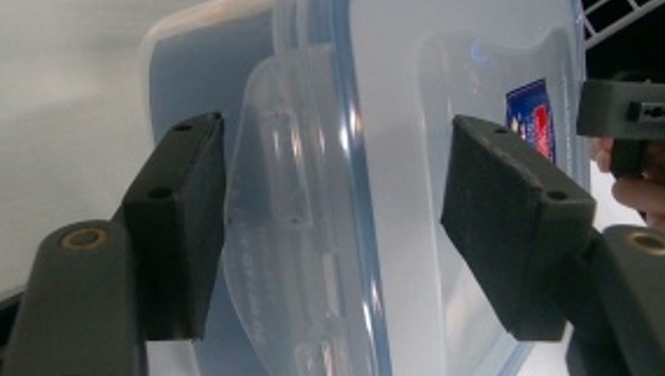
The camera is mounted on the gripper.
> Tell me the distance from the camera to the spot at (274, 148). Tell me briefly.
The camera is 0.096 metres from the spot at (274, 148).
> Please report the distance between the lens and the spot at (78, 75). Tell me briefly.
About 0.155 metres from the camera.
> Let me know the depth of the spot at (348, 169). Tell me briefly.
It's 0.091 metres away.
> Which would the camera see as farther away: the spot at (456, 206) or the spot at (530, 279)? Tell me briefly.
That's the spot at (456, 206).
